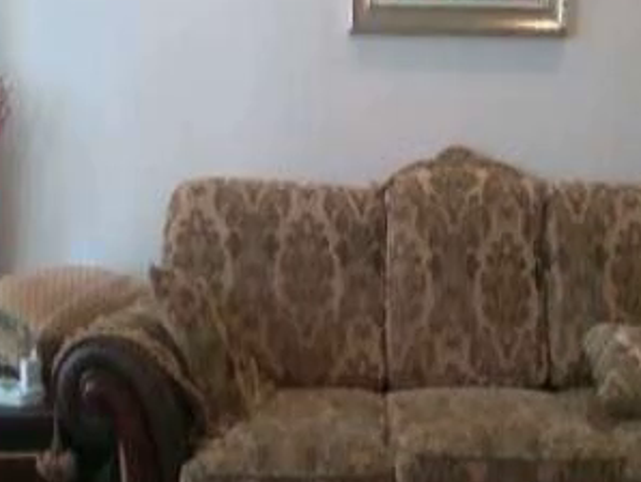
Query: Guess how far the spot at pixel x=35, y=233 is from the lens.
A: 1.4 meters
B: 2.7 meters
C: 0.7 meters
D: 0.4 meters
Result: B
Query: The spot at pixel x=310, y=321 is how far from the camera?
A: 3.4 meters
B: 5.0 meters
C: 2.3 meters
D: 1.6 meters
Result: C
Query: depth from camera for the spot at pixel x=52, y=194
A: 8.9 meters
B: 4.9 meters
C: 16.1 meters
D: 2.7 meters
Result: D
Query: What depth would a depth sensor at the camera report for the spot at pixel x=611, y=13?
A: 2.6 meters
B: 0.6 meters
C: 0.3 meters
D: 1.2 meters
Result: A
